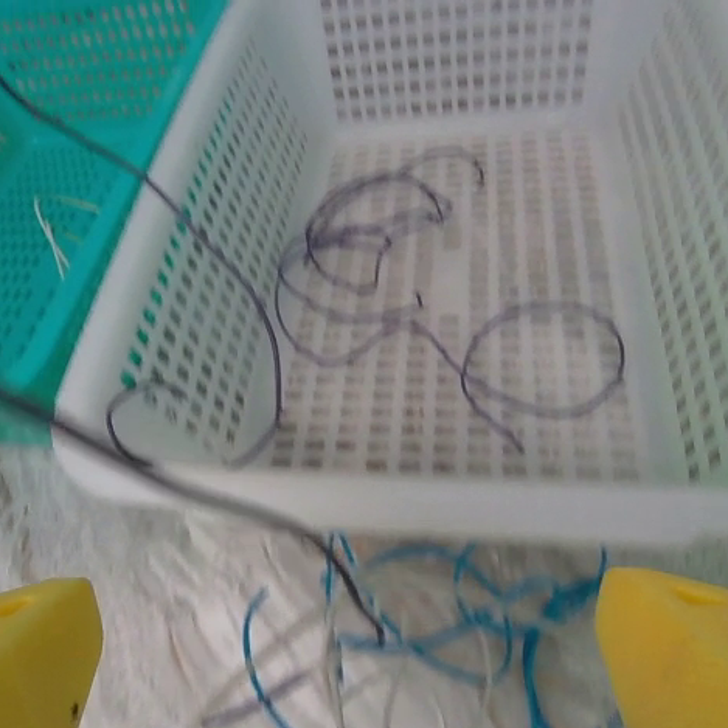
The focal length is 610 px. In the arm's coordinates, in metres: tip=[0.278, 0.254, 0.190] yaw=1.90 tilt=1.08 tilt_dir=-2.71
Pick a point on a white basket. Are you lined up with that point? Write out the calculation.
White basket: pixel (657, 194)
Where the gripper would land if it went straight down: (433, 726)
Error right in the image ~ 0.142 m
Error up in the image ~ 0.228 m
Image right, in the arm's axes = (cos(yaw), sin(yaw)) = (cos(1.90), sin(1.90)) = (-0.323, 0.946)
Image up, in the arm's axes = (-sin(yaw), cos(yaw)) = (-0.946, -0.323)
Move = error right * image right + error up * image up = 0.142 * (-0.323, 0.946) + 0.228 * (-0.946, -0.323) = (-0.262, 0.061) m
Goal = tip + move = (0.278, 0.254) + (-0.262, 0.061) = (0.016, 0.315) m
Length of the move = sqrt((-0.262)**2 + 0.061**2) = 0.269 m
Lined up (within 0.02 m)? 0.269 >= 0.02, so no
